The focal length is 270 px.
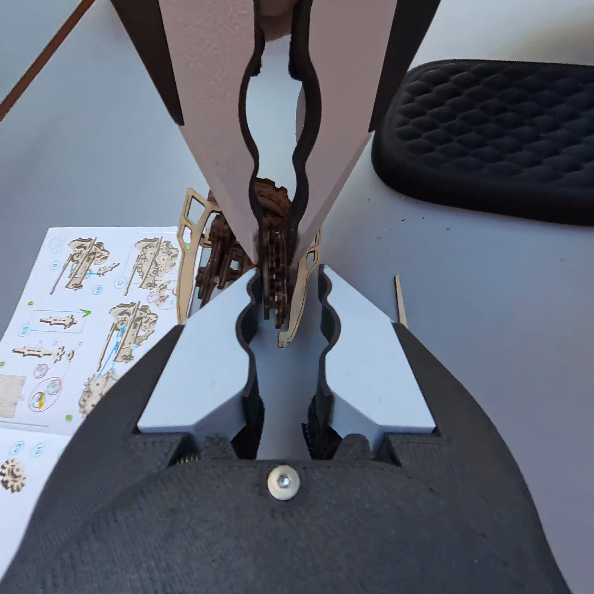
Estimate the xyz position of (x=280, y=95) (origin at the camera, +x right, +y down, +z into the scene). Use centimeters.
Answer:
(-1.6, -18.7, 24.8)

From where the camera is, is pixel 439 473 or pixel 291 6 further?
pixel 291 6

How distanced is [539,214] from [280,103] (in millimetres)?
224

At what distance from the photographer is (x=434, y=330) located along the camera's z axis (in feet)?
0.558

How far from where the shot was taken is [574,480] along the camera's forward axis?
0.461 feet

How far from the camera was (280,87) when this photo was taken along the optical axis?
0.824 ft

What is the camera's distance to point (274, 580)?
0.132 feet

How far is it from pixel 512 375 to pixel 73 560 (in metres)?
0.196

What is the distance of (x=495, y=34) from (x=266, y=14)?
269 mm

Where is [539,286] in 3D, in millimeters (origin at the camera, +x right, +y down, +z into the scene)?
(151, -7, 172)

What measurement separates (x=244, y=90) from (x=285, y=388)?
0.148 metres

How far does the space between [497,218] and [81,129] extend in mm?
376

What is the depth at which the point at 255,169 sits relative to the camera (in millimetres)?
98

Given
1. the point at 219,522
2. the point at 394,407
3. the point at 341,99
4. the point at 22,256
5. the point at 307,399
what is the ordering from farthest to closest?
the point at 22,256, the point at 307,399, the point at 341,99, the point at 394,407, the point at 219,522

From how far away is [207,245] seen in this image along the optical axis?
0.153m

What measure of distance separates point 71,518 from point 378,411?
0.212 ft

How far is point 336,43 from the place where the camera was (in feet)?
0.260

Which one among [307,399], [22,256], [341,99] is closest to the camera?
[341,99]

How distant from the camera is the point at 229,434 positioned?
0.075m

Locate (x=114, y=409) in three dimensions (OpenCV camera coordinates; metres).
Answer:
(-0.046, 0.028, 0.067)

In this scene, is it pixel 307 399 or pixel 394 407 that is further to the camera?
pixel 307 399

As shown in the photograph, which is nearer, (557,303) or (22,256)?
(557,303)

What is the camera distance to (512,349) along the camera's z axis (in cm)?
16.2
